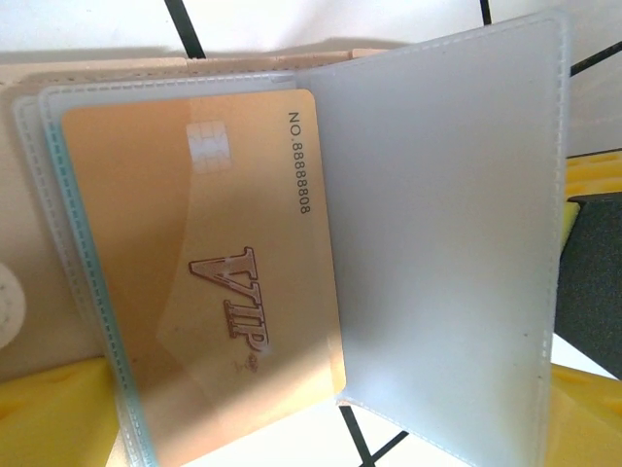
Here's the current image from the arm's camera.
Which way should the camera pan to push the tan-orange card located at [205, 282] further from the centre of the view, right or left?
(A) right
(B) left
A
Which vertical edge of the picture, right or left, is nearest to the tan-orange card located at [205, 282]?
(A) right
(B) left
B
